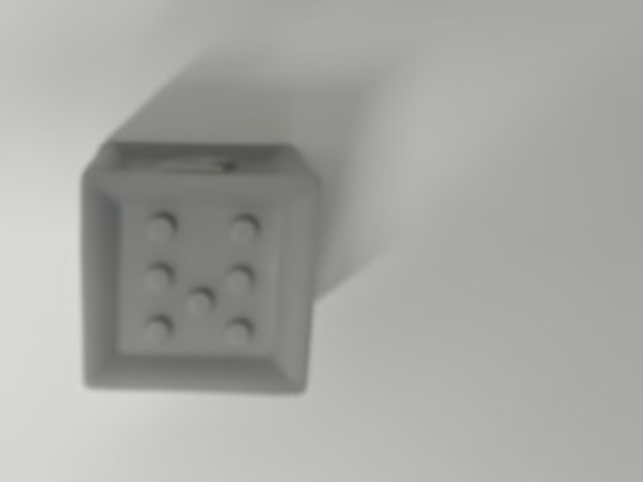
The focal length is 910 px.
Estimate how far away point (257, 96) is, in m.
0.25
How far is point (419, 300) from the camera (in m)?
0.27
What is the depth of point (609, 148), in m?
0.26
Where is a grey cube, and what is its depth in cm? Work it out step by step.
Position in the image: (197, 230)
Edge pixels: (84, 265), (315, 269)
Apparent size = √((315 - 84)² + (269 - 265)²) = 231 px
Physical size ≈ 5.4 cm
Depth = focal length · physical size / apparent size = 910 · 5.4 / 231 = 21.3 cm
